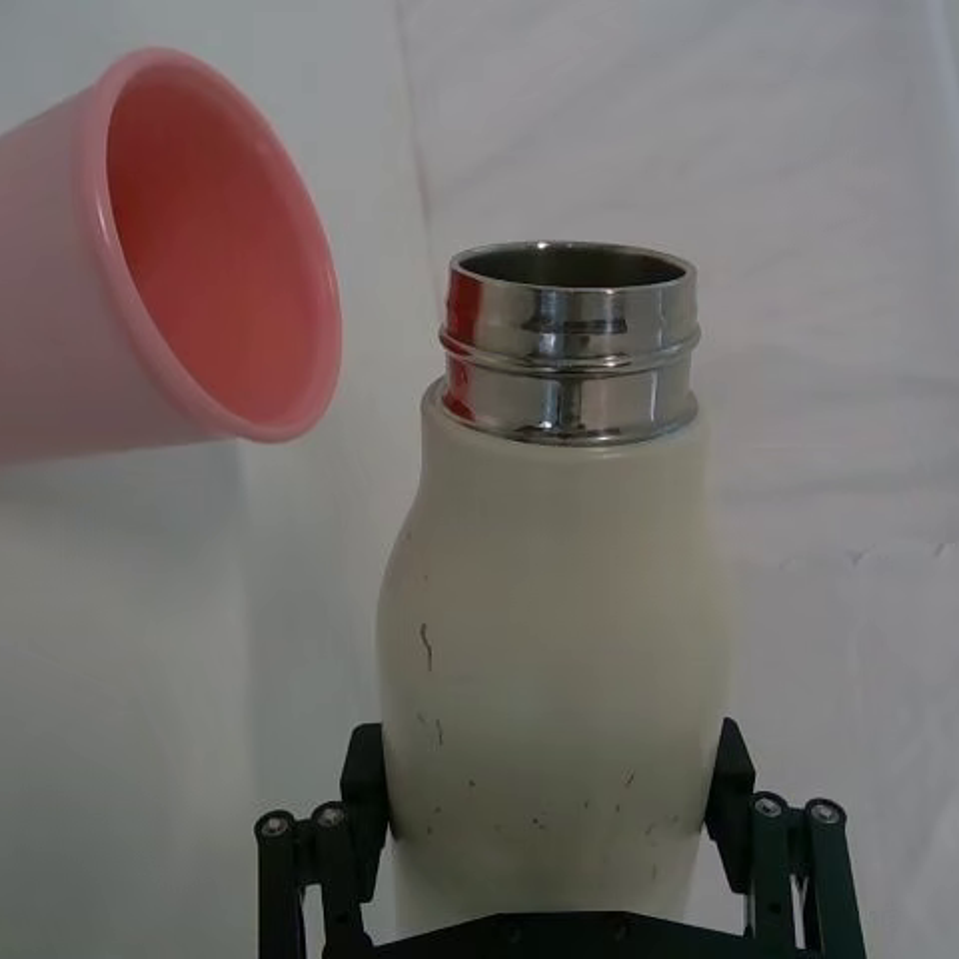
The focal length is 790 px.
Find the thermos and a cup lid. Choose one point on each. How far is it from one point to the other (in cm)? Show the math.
Thermos: pixel (558, 622), depth ≈ 12.1 cm
Cup lid: pixel (110, 262), depth ≈ 11.0 cm
Gap across the image ≈ 8.2 cm
Depth gap = 12.1 - 11.0 = 1.1 cm
Total distance = √(gap across the image² + depth gap²) = √(8.2² + 1.1²) = 8.3 cm
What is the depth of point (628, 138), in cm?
44.0
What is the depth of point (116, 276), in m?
0.110
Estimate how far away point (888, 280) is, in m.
0.398
